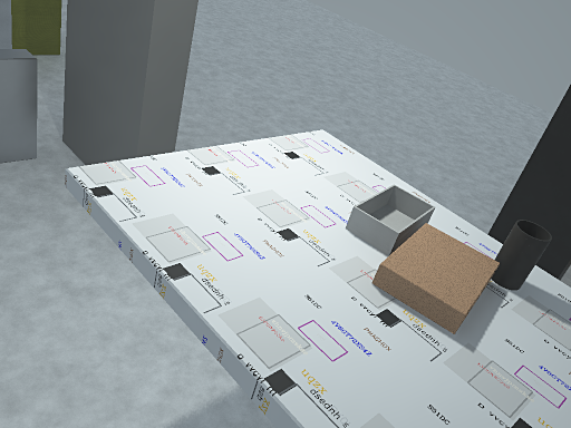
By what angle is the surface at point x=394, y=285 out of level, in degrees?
90 deg
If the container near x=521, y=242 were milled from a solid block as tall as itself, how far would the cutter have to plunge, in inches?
3.2 in
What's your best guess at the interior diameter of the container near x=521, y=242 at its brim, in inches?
1.7 in
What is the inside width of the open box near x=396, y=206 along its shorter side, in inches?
2.6 in
